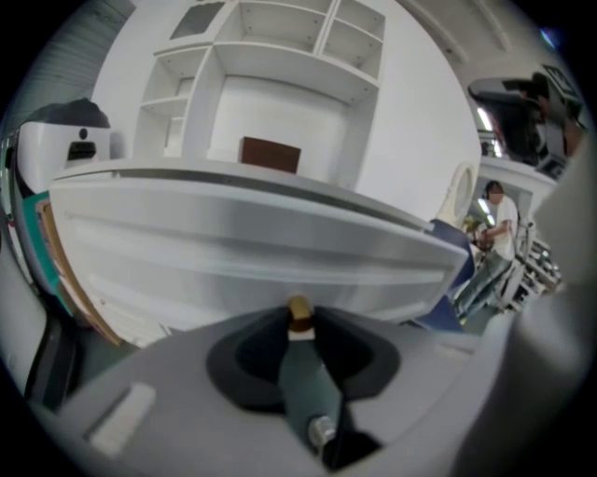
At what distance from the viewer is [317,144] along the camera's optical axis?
2.083 feet

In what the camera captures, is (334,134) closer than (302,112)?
No

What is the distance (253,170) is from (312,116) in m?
0.696

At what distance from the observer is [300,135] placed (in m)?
0.603

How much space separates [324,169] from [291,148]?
0.329 m

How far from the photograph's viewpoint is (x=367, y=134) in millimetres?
456

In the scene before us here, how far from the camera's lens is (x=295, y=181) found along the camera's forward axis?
15.6 cm

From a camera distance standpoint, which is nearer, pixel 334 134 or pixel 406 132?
pixel 406 132

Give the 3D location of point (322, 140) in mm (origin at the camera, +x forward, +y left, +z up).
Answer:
(628, -117, 510)

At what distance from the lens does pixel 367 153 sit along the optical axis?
47.1cm

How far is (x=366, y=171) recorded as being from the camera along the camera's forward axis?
0.509 meters

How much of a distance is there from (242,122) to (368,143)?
1.886 feet

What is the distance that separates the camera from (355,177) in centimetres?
52.4

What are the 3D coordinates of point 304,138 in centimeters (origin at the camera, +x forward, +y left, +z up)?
(61.1, -2.6, 50.5)

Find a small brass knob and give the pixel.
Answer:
(298, 311)

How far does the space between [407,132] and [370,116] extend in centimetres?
20.7

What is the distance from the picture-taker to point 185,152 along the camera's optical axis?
0.376 metres

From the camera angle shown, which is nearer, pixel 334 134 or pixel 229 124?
pixel 229 124
